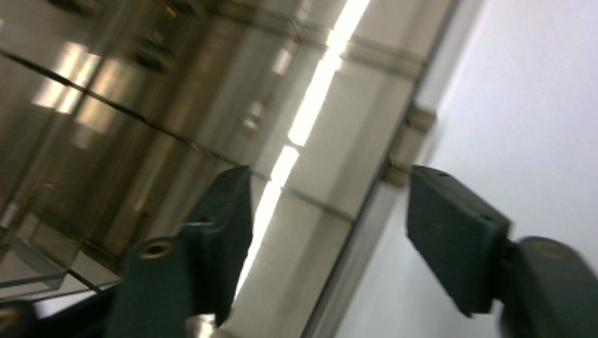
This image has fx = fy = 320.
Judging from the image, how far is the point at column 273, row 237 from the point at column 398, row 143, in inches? Roughly 3.0 inches in a straight line.
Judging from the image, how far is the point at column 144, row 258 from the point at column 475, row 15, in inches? Roughly 6.9 inches in a straight line.
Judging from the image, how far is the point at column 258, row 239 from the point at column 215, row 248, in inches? Roughly 3.7 inches in a straight line.
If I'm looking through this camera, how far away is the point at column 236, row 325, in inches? 6.1 inches, roughly.
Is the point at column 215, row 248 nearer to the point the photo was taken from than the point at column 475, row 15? yes
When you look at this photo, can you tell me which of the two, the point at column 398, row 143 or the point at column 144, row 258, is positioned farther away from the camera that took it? The point at column 398, row 143 is deeper.
